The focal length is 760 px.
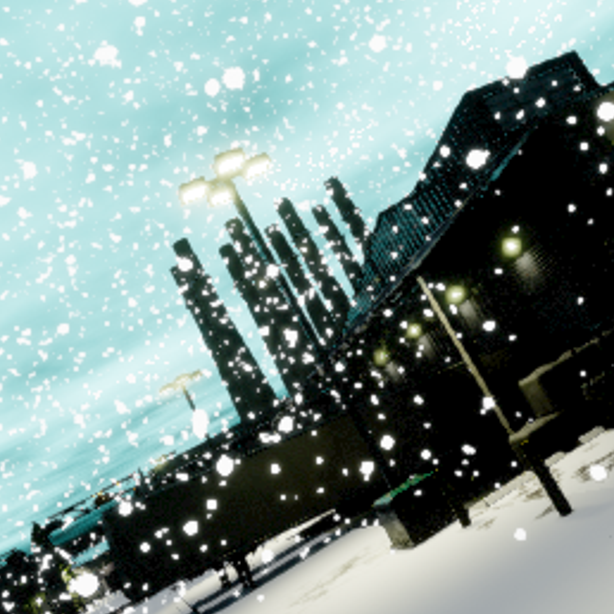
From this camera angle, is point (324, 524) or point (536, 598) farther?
point (324, 524)

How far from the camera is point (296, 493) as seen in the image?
2513 cm

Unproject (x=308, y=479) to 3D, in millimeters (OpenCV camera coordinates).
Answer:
(86, 5660, 25354)

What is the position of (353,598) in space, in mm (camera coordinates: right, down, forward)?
(873, 5301, 14085)

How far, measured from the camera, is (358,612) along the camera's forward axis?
12.7 metres

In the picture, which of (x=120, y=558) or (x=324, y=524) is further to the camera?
(x=324, y=524)

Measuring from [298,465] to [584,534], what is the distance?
642 inches

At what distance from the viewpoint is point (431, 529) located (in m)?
15.9

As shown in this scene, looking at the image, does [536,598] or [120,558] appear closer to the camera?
[536,598]

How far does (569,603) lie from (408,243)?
25081 mm

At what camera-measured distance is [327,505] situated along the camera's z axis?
25211mm

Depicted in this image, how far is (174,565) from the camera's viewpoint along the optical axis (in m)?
23.8

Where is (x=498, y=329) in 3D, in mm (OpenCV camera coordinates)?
(7386, 841, 29018)

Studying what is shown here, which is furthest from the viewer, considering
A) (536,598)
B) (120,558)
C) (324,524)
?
(324,524)

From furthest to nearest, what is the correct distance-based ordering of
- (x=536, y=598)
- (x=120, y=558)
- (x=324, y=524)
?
(x=324, y=524)
(x=120, y=558)
(x=536, y=598)

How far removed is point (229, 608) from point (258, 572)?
6.05m

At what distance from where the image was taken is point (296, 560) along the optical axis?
84.4 feet

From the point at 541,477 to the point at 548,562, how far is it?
6.80 ft

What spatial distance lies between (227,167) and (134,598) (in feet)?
43.9

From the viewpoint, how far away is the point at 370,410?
2649cm

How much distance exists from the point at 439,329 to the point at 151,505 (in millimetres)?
14654

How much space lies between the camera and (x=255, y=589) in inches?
951

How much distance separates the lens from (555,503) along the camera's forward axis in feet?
36.9
